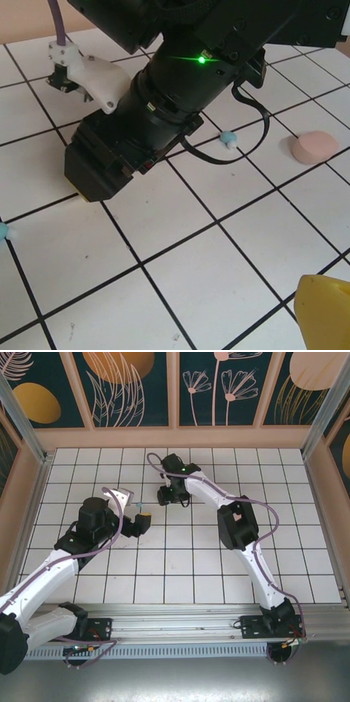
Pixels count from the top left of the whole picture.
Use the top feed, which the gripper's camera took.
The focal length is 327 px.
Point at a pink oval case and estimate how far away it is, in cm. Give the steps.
Location: (313, 147)
Opposite edges: (302, 135), (326, 159)
Apparent size = √((326 - 302)² + (159 - 135)²) = 34 px
Actual size ≈ 4.3 cm
Distance = focal length × actual size / apparent size = 327 × 4.3 / 34 = 41.4 cm
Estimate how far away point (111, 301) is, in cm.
28.8
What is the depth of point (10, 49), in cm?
49.0
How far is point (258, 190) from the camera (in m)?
0.392
